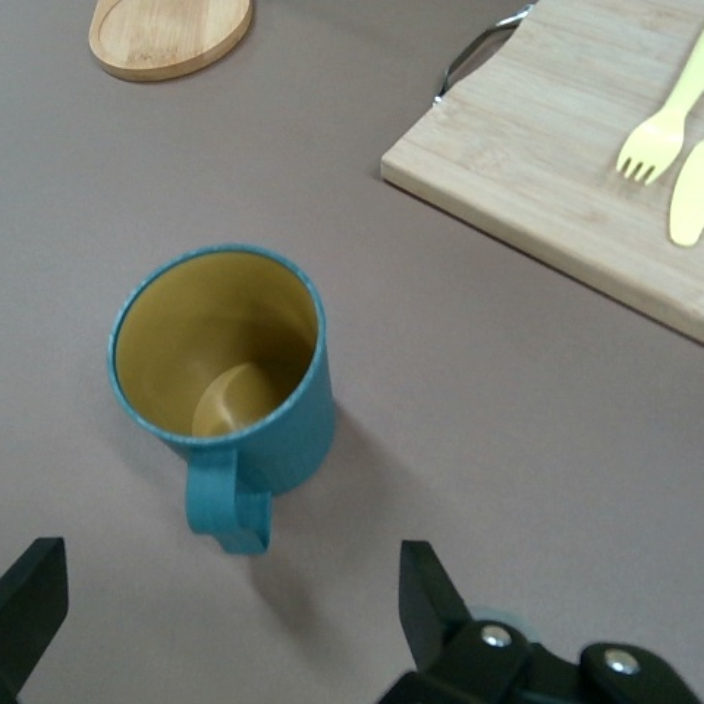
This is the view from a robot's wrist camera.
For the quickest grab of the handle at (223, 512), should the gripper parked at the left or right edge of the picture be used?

left

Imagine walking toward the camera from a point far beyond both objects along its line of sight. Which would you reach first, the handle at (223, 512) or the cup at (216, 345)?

the cup

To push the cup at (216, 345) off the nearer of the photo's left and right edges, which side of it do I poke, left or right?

right

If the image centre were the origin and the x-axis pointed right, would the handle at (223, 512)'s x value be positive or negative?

negative

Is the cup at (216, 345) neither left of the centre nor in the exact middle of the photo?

no

